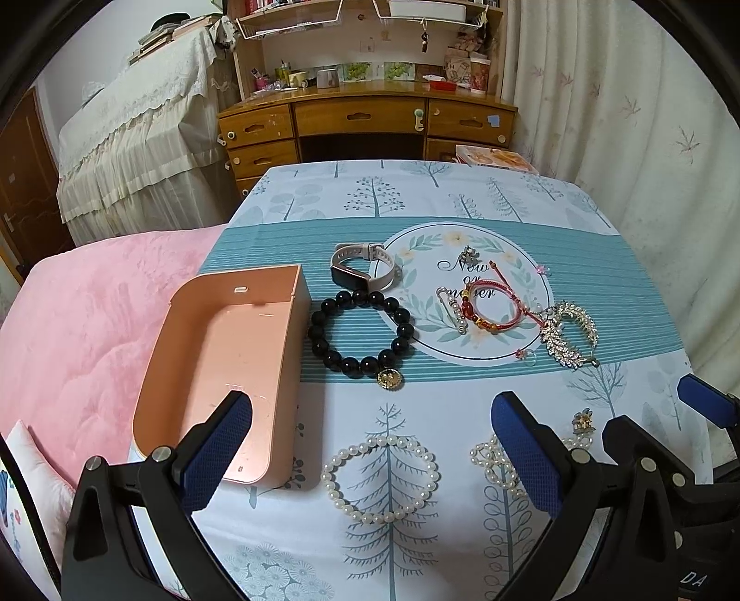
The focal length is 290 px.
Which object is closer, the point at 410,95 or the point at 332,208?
the point at 332,208

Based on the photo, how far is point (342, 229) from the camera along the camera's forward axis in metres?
0.35

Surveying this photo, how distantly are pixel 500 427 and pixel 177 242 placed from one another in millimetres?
743

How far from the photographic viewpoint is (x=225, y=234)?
361 millimetres

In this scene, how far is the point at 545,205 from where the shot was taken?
0.39m

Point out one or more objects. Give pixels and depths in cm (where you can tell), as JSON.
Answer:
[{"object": "tablecloth", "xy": [416, 193], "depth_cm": 39.6}, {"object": "pink bed", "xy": [92, 324]}, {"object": "pearl bracelet", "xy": [384, 479]}, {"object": "open pink box", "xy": [223, 369], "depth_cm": 22.8}, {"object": "gold leaf bracelet", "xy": [569, 334]}, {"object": "black bead bracelet", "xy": [361, 336]}]

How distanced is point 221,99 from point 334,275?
1.30 m

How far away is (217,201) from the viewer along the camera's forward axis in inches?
43.84

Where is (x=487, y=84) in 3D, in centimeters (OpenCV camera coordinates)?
(49.9, -96.1, 82.1)

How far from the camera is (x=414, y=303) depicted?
0.27 meters

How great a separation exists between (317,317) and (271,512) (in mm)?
167

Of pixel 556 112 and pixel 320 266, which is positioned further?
pixel 556 112

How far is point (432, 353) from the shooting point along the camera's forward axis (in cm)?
23.4

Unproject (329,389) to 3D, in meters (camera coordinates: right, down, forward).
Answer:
(-0.031, 0.060, 0.219)

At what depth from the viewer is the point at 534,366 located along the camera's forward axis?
8.62 inches

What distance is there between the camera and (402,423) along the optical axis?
7.83 inches

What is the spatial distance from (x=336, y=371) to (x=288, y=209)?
0.27m

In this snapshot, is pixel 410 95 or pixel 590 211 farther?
pixel 410 95
